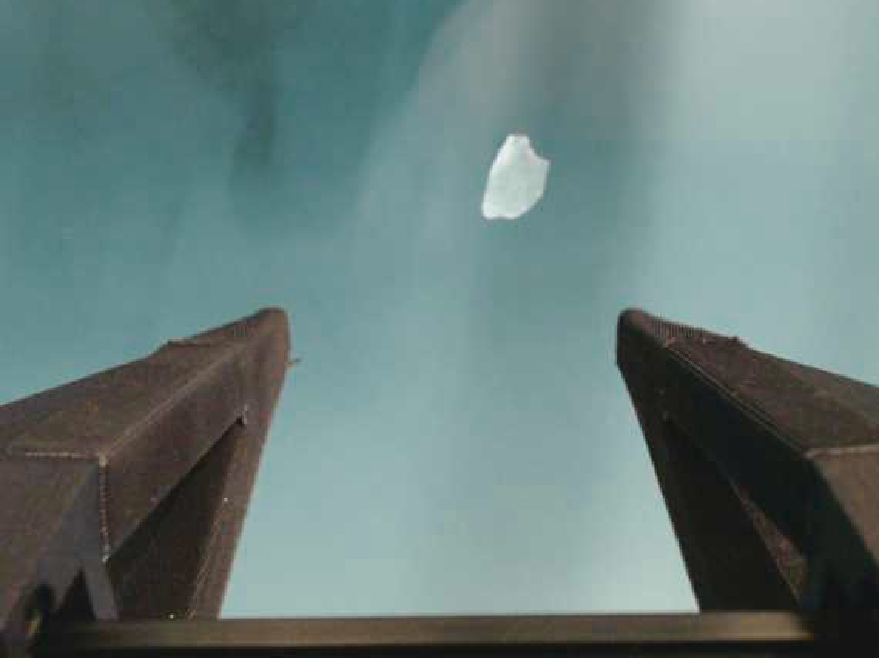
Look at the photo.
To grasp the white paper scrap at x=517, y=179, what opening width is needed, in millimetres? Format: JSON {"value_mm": 12}
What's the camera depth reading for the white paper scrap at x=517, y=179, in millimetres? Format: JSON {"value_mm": 204}
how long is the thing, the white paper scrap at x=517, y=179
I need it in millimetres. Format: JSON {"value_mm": 17}
